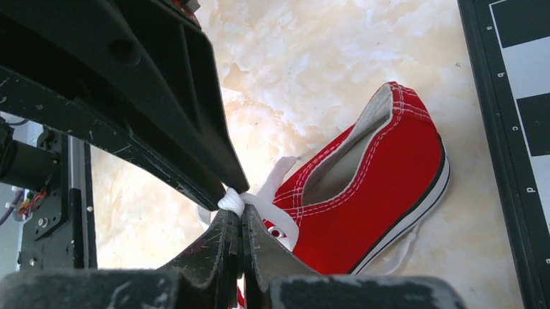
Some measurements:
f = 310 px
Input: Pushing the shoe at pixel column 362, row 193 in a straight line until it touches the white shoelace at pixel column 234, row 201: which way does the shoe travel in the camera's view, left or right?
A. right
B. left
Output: B
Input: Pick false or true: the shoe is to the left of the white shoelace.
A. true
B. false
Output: B
